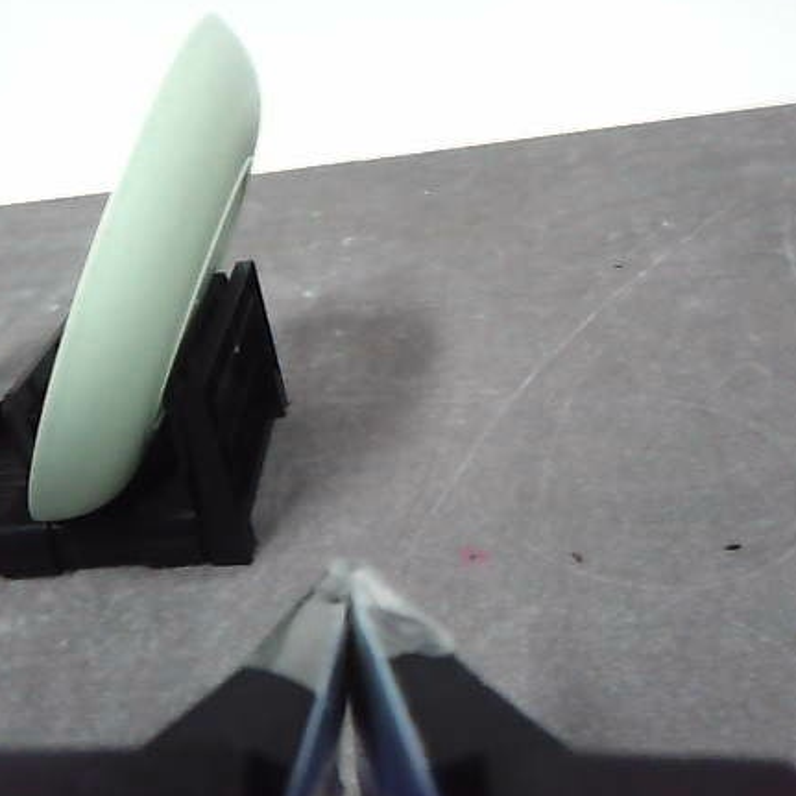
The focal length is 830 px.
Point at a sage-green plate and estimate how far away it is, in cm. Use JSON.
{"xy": [157, 248], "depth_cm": 23.9}
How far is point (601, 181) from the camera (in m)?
0.60
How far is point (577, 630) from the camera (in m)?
0.27
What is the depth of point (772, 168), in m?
0.57
